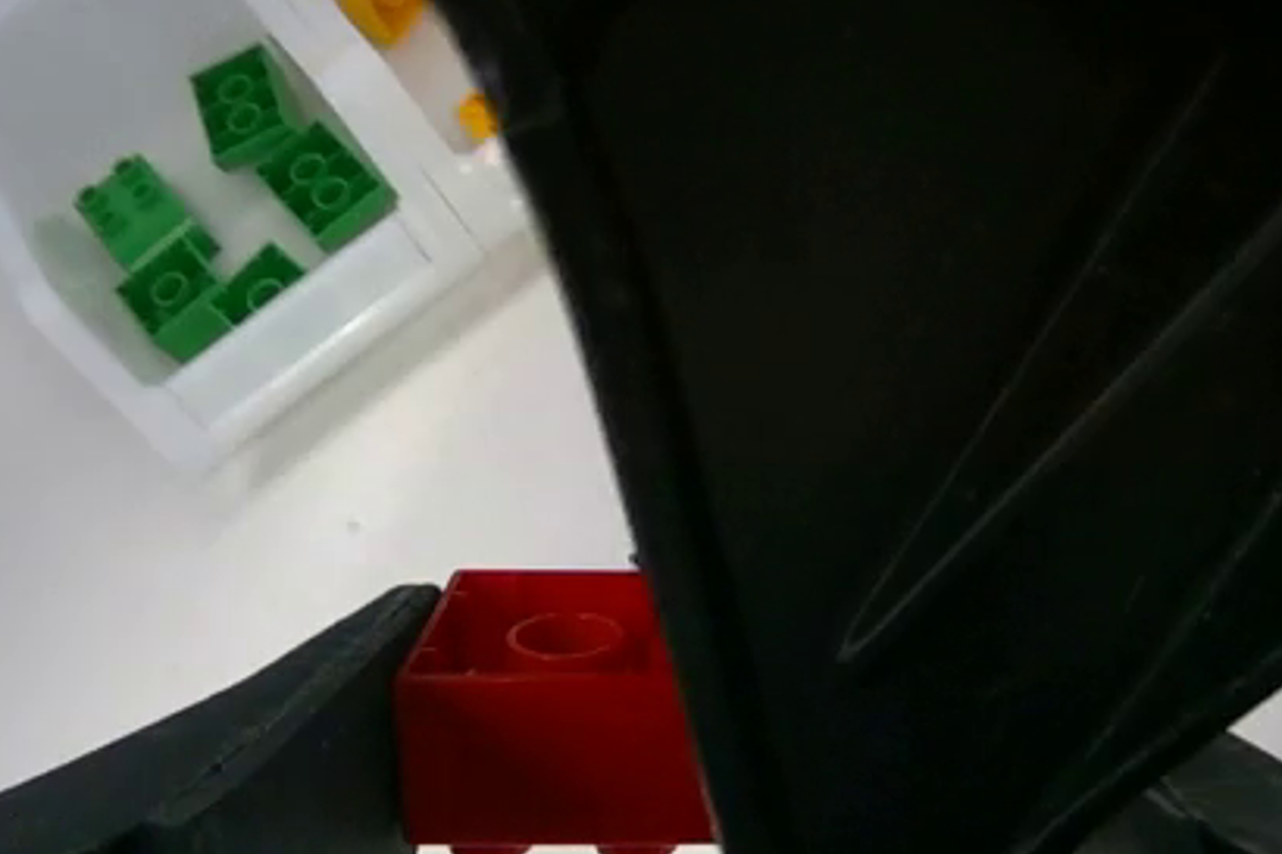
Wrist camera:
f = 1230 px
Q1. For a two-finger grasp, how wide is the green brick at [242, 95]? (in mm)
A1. 35 mm.

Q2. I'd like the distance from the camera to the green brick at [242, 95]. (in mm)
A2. 455 mm.

